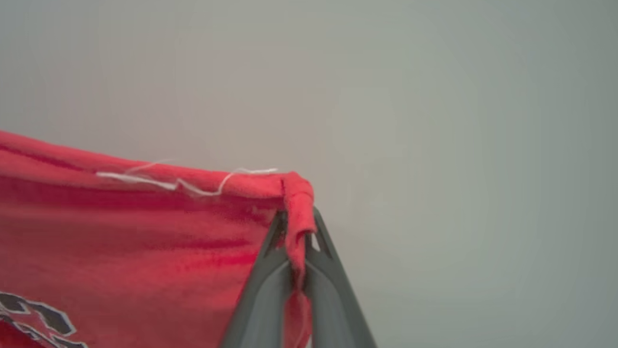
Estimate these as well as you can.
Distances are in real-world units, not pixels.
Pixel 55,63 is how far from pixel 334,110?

Close to 19.5cm.

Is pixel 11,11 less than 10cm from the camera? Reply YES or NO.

NO

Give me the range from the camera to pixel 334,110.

Around 17.9cm.

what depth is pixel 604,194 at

Estimated at 18.1cm.

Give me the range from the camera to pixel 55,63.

Around 18.8cm.

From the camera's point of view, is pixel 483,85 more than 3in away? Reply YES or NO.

YES

